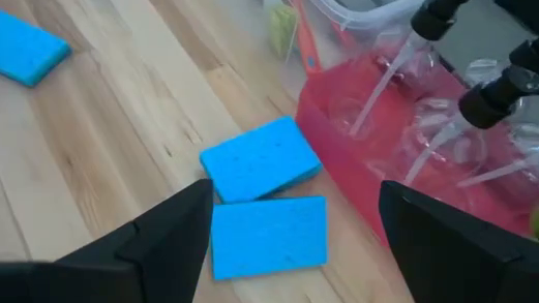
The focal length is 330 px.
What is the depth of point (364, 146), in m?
0.381
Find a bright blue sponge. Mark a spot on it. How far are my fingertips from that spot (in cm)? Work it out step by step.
Where the fingertips would meet: pixel (297, 192), depth ≈ 10.9 cm
Bright blue sponge: pixel (263, 160), depth ≈ 32.3 cm
Forward = object depth − fingertip depth = 32.3 − 10.9 = 21.4 cm
Right of the fingertips ≈ -1.2 cm
Down from the fingertips ≈ 0.6 cm
Distance = √(forward² + right² + down²) = √(21.4² + (-1.2)² + 0.6²) = 21.4 cm
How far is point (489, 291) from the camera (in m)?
0.061
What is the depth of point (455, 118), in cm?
25.2
